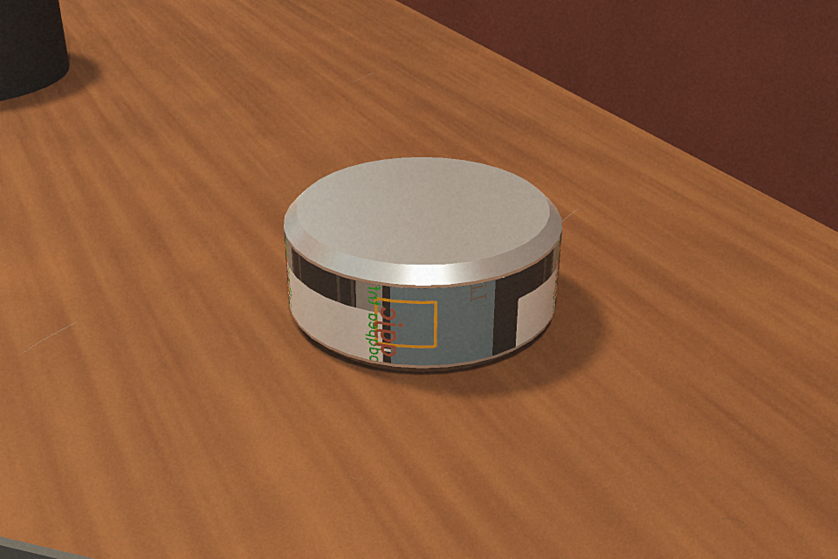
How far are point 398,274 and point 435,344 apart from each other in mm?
23

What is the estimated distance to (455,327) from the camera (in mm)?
288

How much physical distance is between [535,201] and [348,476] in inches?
4.28

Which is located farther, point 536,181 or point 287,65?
point 287,65

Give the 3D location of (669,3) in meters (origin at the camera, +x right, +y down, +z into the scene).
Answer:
(0.105, -0.116, 0.435)

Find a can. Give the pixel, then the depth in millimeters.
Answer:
[422, 263], 283 millimeters

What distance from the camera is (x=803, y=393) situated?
29.0cm

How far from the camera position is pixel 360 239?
0.295 meters

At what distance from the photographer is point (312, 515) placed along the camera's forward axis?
0.246m

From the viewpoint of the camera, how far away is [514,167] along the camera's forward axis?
1.415 feet

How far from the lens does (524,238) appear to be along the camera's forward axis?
29.6cm

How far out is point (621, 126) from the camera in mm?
474

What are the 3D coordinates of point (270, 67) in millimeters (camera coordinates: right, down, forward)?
(-79, -112, 548)

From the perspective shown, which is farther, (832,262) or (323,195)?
(832,262)

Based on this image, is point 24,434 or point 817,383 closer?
point 24,434

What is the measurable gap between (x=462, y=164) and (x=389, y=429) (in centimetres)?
10.6

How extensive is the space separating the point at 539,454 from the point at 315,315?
78 mm

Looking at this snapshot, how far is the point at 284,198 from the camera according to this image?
1.322ft
